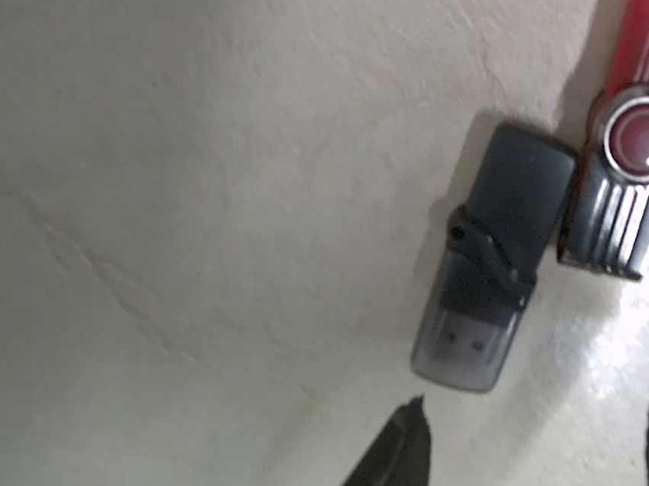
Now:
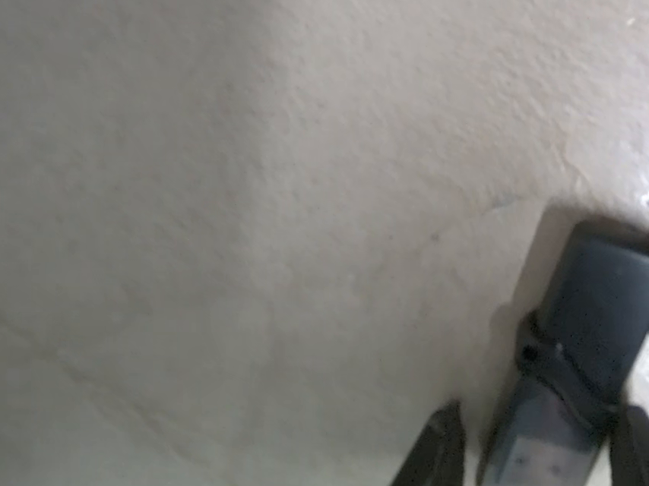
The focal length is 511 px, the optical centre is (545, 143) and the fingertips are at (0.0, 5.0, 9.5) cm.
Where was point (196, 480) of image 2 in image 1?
[132, 331]
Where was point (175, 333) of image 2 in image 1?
[134, 186]
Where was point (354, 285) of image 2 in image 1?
[299, 158]
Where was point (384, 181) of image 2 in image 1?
[335, 68]
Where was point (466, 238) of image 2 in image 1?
[399, 126]
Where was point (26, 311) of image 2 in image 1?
[3, 149]
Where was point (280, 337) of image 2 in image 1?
[227, 199]
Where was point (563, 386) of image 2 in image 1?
[489, 267]
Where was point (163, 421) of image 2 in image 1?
[110, 270]
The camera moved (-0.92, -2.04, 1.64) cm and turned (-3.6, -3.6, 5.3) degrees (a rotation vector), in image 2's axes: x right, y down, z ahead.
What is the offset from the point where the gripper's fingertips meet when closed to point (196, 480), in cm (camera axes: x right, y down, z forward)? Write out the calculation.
Match in image 1: (132, 331)
Lens distortion: small
With the camera's turn undone = (132, 331) rotated by (3.6, 3.6, -5.3) degrees = (207, 321)
Parallax in y = 321 − 480 = -159 px
Pixels from centre = 321 − 143 = 178 px
Depth = (focal length × move down − pixels from centre × move ahead) ÷ parallax = (511 × (-2.04) − 178 × 1.64) ÷ (-159) = (-1042.44 − 291.92) ÷ (-159) = -1334.36 ÷ (-159) = 8.4 cm
Right of the camera ≈ -5.7 cm
Down from the camera ≈ 5.2 cm
Offset = (right, down, depth) − fingertips = (-5.7, 5.2, 8.4) − (0.0, 5.0, 9.5) = (-5.7, 0.2, -1.1) cm
If I closed now, would that point be between the fingertips? no
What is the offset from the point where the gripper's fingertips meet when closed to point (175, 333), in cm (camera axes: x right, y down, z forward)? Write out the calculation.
Match in image 1: (134, 186)
Lens distortion: small
With the camera's turn undone = (134, 186) rotated by (3.6, 3.6, -5.3) degrees = (190, 187)
Parallax in y = 187 − 333 = -146 px
Pixels from centre = 187 − 143 = 44 px
Depth = (focal length × move down − pixels from centre × move ahead) ÷ parallax = (511 × (-2.04) − 44 × 1.64) ÷ (-146) = (-1042.44 − 72.16) ÷ (-146) = -1114.6 ÷ (-146) = 7.6 cm
Right of the camera = (x − centre x) × depth ÷ focal length = (175 − 545) × 7.6 ÷ 511 = -5.5 cm
Down from the camera = (y − centre y) × depth ÷ focal length = (333 − 143) × 7.6 ÷ 511 = 2.8 cm
Offset = (right, down, depth) − fingertips = (-5.5, 2.8, 7.6) − (0.0, 5.0, 9.5) = (-5.5, -2.2, -1.9) cm
If I closed now, would that point be between the fingertips? no
